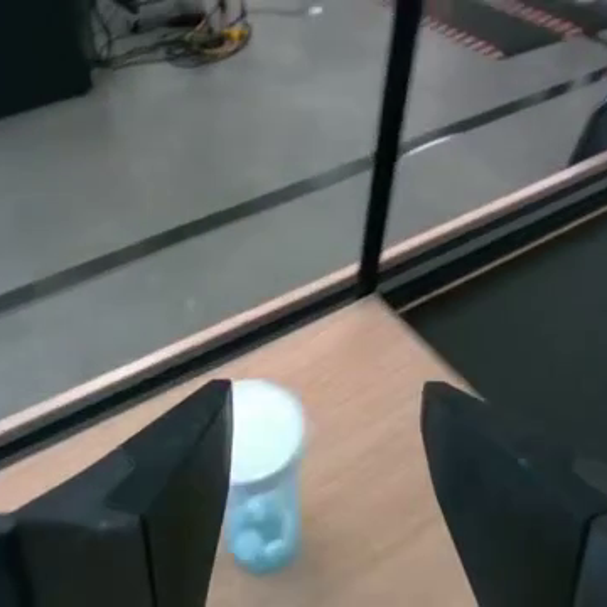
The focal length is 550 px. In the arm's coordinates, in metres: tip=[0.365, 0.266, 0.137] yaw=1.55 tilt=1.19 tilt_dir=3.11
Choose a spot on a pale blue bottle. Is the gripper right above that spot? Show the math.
Pale blue bottle: at (262, 472)
Spot straight below the gripper: (308, 566)
Offset right in the picture ≈ -0.013 m
Offset up in the picture ≈ -0.005 m (measured parallel to the ground, though from here the point appears above the landing spot)
Picture right, in the arm's axes = (cos(yaw), sin(yaw)) = (cos(1.55), sin(1.55)) = (0.021, 1.000)
Picture up, in the arm's axes = (-sin(yaw), cos(yaw)) = (-1.000, 0.021)
Move = offset right * picture right + offset up * picture up = -0.013 * (0.021, 1.000) + (-0.005) * (-1.000, 0.021) = (0.005, -0.013) m
Target = tip + move = (0.365, 0.266) + (0.005, -0.013) = (0.370, 0.253) m
Length of the move = sqrt(0.005^2 + (-0.013)^2) = 0.014 m
Lined up (within 0.02 m)? 0.014 < 0.02, so yes
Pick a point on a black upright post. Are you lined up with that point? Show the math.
Black upright post: at (393, 135)
Spot straight below the gripper: (308, 566)
Offset right in the picture ≈ 0.028 m
Offset up in the picture ≈ 0.105 m
Picture right, in the arm's axes = (cos(yaw), sin(yaw)) = (cos(1.55), sin(1.55)) = (0.021, 1.000)
Picture up, in the arm's axes = (-sin(yaw), cos(yaw)) = (-1.000, 0.021)
Move = offset right * picture right + offset up * picture up = 0.028 * (0.021, 1.000) + 0.105 * (-1.000, 0.021) = (-0.104, 0.030) m
Target = tip + move = (0.365, 0.266) + (-0.104, 0.030) = (0.261, 0.296) m
Length of the move = sqrt((-0.104)^2 + 0.030^2) = 0.108 m
Lined up (within 0.02 m)? 0.108 >= 0.02, so no
